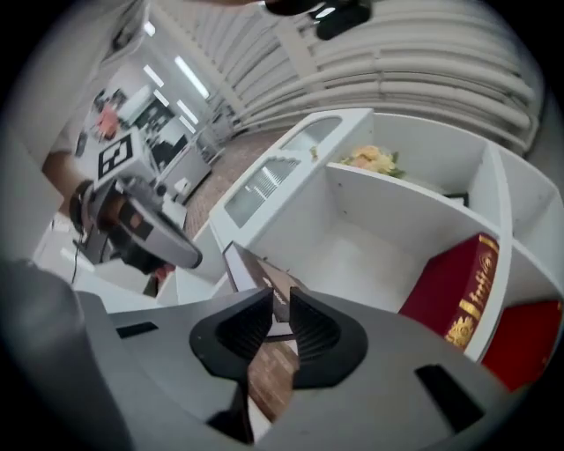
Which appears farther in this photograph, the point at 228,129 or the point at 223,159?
the point at 228,129

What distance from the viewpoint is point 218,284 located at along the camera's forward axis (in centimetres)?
28.1

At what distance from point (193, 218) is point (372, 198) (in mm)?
1775

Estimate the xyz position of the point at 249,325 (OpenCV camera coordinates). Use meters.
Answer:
(-0.020, 0.062, 0.068)

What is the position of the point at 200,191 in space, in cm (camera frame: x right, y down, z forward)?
(-130.2, -51.4, 190.3)

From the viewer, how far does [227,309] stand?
0.059 m

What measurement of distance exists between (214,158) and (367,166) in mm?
3002

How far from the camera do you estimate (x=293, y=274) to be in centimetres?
44.2

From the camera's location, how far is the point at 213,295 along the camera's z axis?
0.273 meters

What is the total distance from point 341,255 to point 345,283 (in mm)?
88

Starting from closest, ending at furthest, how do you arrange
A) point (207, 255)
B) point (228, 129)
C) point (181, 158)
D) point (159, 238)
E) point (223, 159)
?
point (159, 238) < point (207, 255) < point (181, 158) < point (223, 159) < point (228, 129)

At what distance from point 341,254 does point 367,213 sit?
156 millimetres

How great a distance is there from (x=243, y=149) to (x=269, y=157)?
1.809 meters

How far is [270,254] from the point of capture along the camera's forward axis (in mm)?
327

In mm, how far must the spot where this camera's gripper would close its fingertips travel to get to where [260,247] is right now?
196

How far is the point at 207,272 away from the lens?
517 mm

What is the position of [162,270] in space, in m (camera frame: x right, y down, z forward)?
(-0.157, 0.062, 0.134)

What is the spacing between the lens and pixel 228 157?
82.74 inches

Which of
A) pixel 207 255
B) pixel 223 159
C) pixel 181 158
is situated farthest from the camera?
pixel 223 159

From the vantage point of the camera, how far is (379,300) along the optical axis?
29.0 centimetres

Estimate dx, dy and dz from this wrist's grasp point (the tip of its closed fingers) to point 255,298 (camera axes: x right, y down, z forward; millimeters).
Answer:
(-12, -2, -22)

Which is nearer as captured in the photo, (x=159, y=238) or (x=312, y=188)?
(x=159, y=238)

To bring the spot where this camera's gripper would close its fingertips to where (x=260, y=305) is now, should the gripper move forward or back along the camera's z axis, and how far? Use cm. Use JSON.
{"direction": "back", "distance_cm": 2.4}

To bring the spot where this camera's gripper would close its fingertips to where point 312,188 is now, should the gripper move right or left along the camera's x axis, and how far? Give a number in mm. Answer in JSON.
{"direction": "right", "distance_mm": 81}

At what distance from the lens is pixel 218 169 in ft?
6.586

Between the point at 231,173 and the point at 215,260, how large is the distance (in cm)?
133.1
